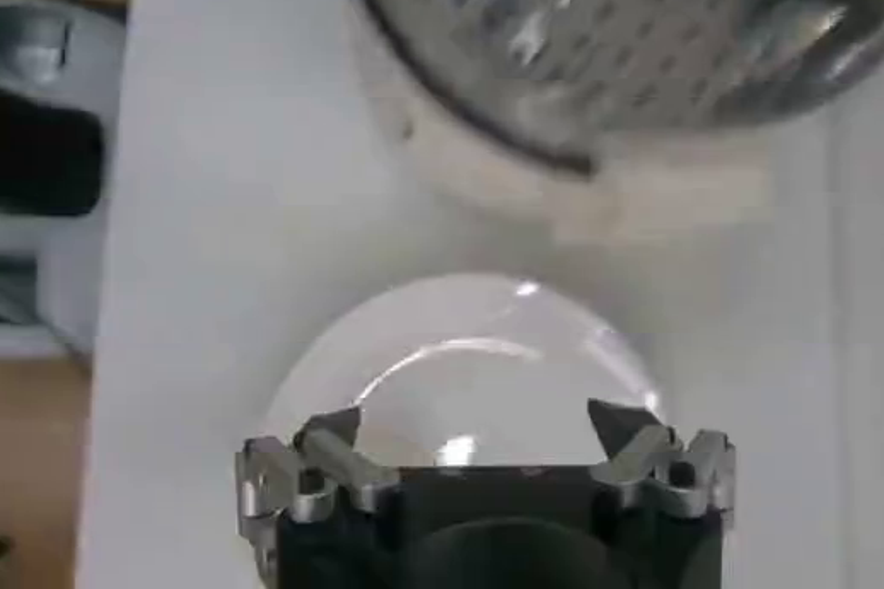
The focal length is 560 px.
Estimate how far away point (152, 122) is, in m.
0.406
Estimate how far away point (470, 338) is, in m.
0.415
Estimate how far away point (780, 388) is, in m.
0.461
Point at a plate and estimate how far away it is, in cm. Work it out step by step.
Location: (471, 361)
Opposite edges: (292, 370), (644, 370)
Apparent size = 644 - 292 = 352 px
Physical size: about 25.6 cm
Depth = focal length * physical size / apparent size = 560 * 25.6 / 352 = 40.7 cm
